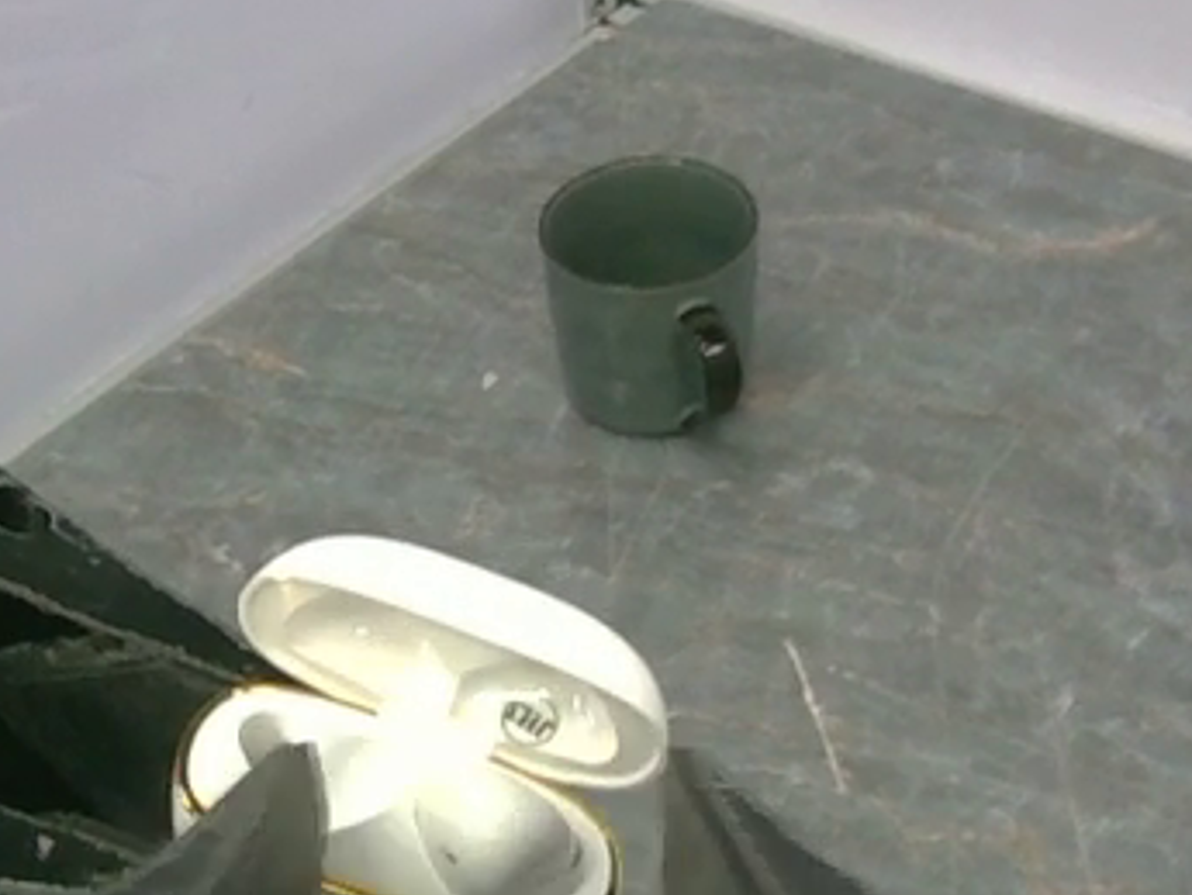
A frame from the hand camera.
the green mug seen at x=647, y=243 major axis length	118 mm
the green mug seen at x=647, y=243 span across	82 mm
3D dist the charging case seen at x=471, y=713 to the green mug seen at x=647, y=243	464 mm
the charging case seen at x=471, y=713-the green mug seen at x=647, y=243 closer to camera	the charging case
